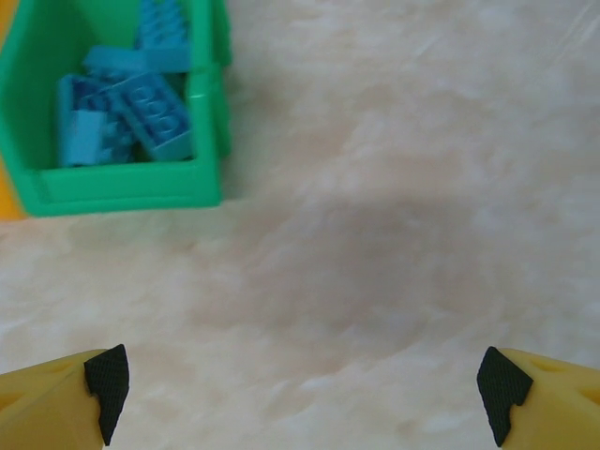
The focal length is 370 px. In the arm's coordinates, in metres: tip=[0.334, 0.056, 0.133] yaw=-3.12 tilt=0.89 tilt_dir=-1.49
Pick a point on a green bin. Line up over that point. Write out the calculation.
Green bin: at (123, 192)
Spot straight below the gripper: (317, 385)
Error right in the picture ~ -0.110 m
Error up in the picture ~ 0.104 m
Picture right, in the arm's axes = (cos(yaw), sin(yaw)) = (cos(-3.12), sin(-3.12)) = (-1.000, -0.022)
Picture up, in the arm's axes = (-sin(yaw), cos(yaw)) = (0.022, -1.000)
Move = error right * picture right + error up * picture up = -0.110 * (-1.000, -0.022) + 0.104 * (0.022, -1.000) = (0.112, -0.102) m
New position = tip + move = (0.334, 0.056) + (0.112, -0.102) = (0.446, -0.046) m
Length of the move = sqrt(0.112**2 + (-0.102)**2) = 0.151 m
Lined up before the move (within 0.02 m)? 0.151 >= 0.02, so no
